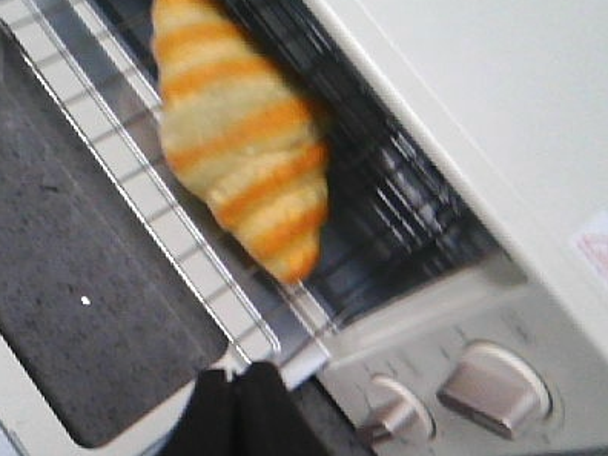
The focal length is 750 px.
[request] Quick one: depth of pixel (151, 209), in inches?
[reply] 14.4 inches
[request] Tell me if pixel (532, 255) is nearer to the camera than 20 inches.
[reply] yes
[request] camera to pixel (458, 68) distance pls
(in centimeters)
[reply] 26.0 centimeters
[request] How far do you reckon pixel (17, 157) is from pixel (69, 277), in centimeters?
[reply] 7.2 centimeters
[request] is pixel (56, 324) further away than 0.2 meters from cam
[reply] yes
